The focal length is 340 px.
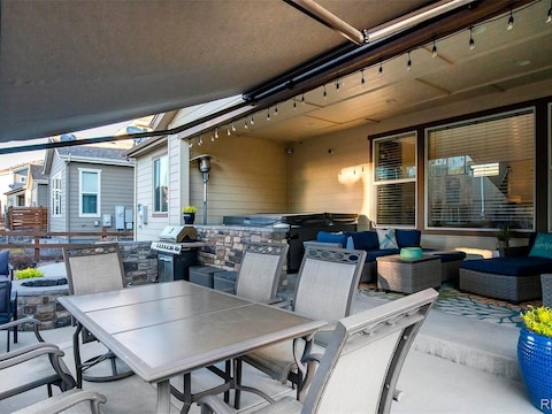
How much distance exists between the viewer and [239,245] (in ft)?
17.5

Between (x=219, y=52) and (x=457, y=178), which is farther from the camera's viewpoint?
(x=457, y=178)

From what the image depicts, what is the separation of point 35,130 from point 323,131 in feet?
20.6

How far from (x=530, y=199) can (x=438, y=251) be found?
163 centimetres

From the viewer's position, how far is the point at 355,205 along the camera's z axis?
8149 millimetres

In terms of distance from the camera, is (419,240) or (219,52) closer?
(219,52)

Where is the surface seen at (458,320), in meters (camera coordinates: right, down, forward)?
(1.88, 1.18, 3.76)

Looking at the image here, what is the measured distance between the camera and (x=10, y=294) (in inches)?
149

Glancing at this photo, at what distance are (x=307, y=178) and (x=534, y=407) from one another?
692 cm

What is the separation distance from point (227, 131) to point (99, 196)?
7331 mm

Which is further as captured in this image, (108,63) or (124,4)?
(108,63)

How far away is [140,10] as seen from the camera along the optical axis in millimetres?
1663

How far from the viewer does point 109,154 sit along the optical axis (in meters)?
12.9

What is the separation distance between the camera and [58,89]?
7.48 feet

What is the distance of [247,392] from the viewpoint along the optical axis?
8.73ft

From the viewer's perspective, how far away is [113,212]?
1243 centimetres

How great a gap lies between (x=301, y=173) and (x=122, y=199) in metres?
7.40

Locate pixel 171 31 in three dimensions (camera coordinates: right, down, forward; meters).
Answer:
(-0.60, -1.00, 1.91)

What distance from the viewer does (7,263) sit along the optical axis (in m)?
5.44

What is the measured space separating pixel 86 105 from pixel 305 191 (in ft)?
22.0

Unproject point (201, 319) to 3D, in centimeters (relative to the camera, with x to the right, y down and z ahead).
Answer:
(-46, 69, 208)

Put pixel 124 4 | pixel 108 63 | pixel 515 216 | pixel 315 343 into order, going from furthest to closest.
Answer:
1. pixel 515 216
2. pixel 315 343
3. pixel 108 63
4. pixel 124 4

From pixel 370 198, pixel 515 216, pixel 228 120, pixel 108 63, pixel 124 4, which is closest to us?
pixel 124 4
